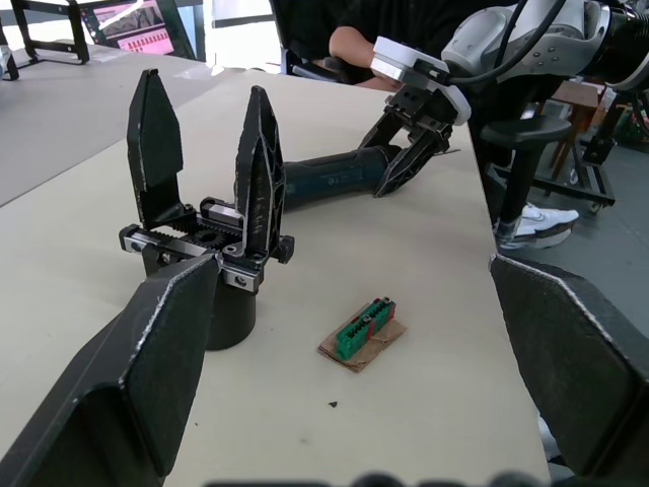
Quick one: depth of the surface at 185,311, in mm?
Approximately 79 mm
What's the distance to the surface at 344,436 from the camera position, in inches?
Approximately 7.5 in
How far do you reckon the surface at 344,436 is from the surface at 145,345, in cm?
Approximately 15.3 cm
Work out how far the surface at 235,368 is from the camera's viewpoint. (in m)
Approximately 0.217 m
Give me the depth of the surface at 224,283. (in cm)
Approximately 19.3 cm
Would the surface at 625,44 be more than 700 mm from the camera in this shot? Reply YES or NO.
NO
